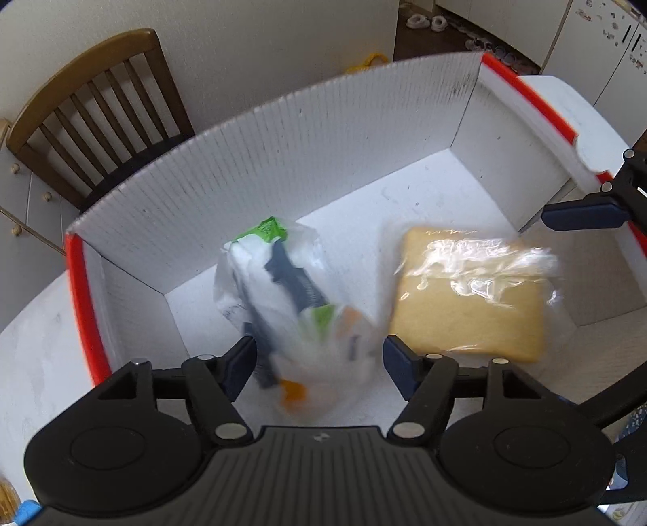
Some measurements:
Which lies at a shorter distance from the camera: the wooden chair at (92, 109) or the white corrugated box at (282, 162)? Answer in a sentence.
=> The white corrugated box is nearer.
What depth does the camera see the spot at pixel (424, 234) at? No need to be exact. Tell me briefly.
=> 189 mm or so.
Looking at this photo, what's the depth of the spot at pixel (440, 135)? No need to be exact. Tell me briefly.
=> 221 mm.
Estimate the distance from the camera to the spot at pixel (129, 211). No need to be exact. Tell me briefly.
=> 128 mm, roughly.
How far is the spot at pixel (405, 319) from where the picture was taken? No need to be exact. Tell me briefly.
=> 172 mm or so.
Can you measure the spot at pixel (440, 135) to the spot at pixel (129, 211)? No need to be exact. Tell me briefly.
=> Just about 233 mm.
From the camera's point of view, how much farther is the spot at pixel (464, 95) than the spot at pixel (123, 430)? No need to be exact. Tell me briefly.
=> Estimated 132 mm.
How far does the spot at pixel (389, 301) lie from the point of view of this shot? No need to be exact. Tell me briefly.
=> Roughly 203 mm from the viewpoint.
